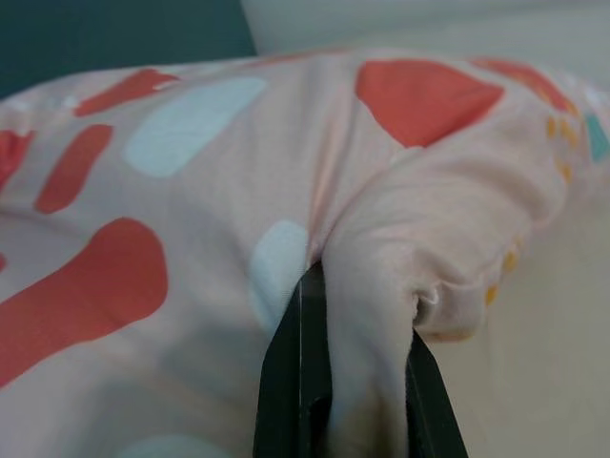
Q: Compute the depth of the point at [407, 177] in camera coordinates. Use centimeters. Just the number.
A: 10.6
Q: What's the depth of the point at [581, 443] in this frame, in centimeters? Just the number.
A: 19.8
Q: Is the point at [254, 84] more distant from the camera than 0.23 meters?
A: no
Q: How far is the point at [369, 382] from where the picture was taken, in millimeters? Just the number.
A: 66
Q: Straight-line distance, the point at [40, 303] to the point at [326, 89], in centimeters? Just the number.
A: 11.3
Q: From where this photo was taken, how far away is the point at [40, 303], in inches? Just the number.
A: 4.4
